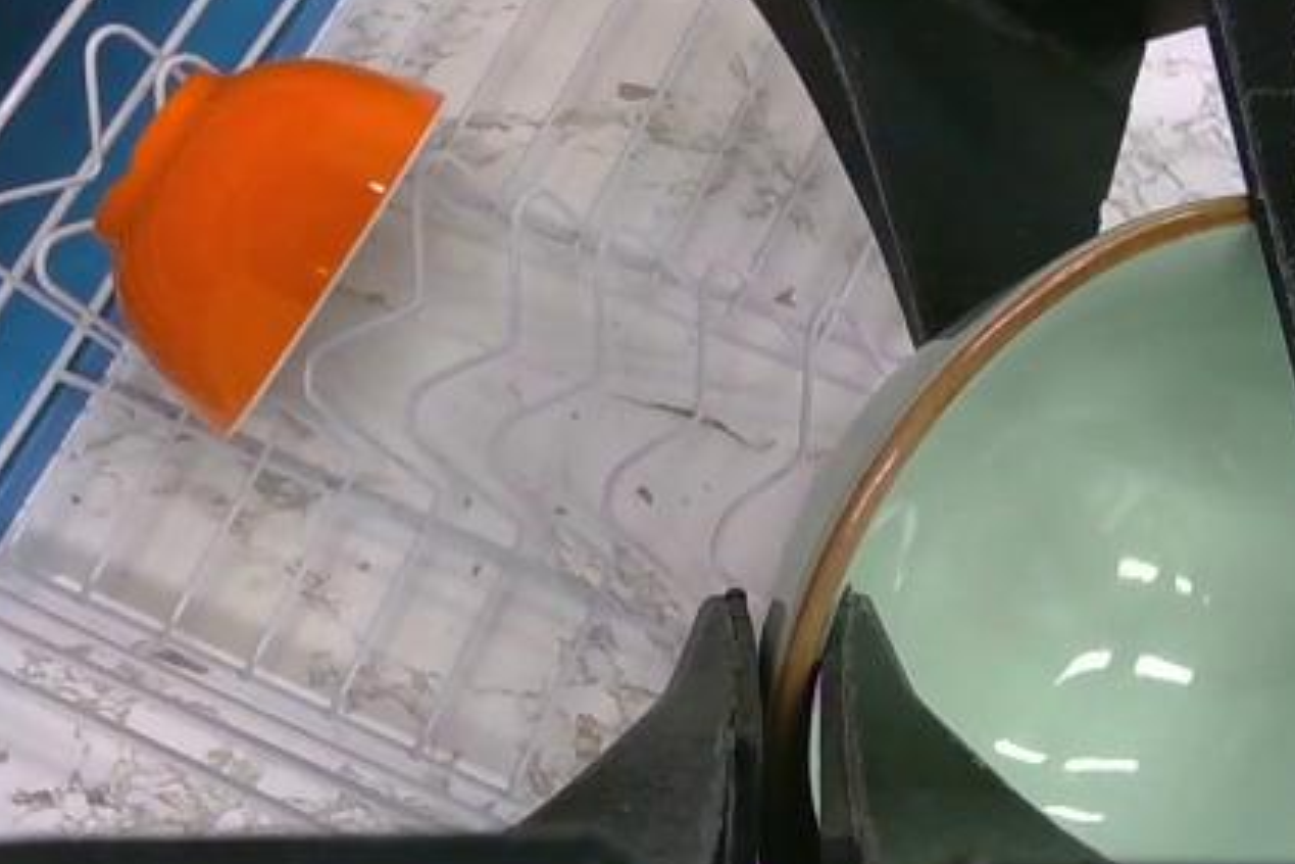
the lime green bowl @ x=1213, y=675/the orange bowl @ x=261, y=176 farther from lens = orange bowl
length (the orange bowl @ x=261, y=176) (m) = 0.093
